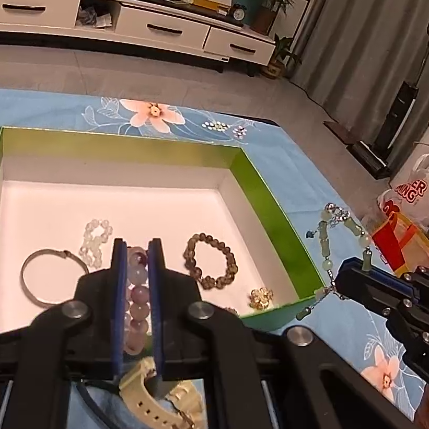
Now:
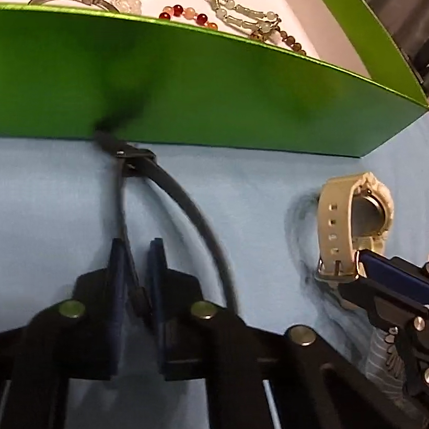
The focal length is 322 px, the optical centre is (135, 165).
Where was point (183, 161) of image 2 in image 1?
hidden
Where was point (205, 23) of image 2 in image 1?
hidden
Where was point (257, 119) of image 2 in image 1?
hidden
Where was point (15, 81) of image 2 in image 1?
hidden
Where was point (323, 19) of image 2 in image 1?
[249, 217]
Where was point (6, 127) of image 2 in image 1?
hidden
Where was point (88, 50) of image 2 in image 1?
hidden
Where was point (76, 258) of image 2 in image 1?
out of view
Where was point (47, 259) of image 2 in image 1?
out of view
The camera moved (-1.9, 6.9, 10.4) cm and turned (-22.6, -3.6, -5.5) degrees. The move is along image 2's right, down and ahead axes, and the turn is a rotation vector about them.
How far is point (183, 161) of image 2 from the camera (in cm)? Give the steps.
Match in image 1: hidden, so can't triangulate
Depth by eye ≈ 15.8 cm
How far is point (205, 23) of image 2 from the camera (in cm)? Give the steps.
Match in image 1: hidden, so can't triangulate
Depth by eye ≈ 21.1 cm
